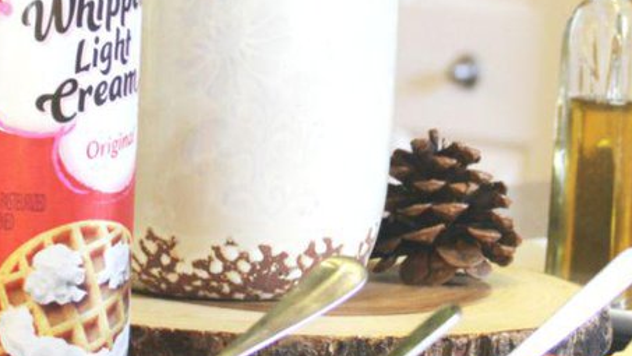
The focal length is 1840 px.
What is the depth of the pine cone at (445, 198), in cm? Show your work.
Endpoints: (430, 130), (430, 287)
Actual size ≈ 9.4 cm
Size in the image = 287 − 130 = 157 px
Depth = focal length × actual size / size in the image = 1840 × 9.4 / 157 = 110.2 cm
